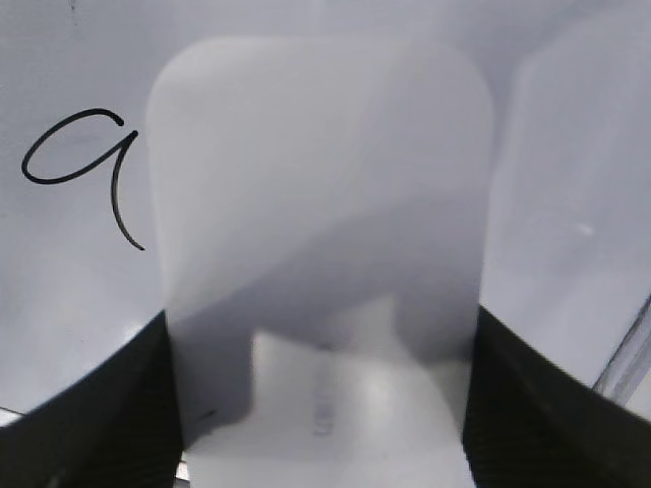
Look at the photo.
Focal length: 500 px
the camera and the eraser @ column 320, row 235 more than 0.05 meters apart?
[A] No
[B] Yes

B

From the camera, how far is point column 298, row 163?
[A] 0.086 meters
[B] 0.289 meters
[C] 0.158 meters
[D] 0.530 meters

A

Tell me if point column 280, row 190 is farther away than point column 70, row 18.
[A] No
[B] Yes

A

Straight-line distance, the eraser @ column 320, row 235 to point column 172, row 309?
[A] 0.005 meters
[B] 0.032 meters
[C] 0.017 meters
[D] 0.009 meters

B

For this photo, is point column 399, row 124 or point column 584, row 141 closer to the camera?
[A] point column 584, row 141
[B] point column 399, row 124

B

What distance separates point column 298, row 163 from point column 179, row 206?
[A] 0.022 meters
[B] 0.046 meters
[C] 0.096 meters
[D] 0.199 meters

A

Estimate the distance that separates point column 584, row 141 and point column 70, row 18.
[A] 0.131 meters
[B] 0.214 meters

B

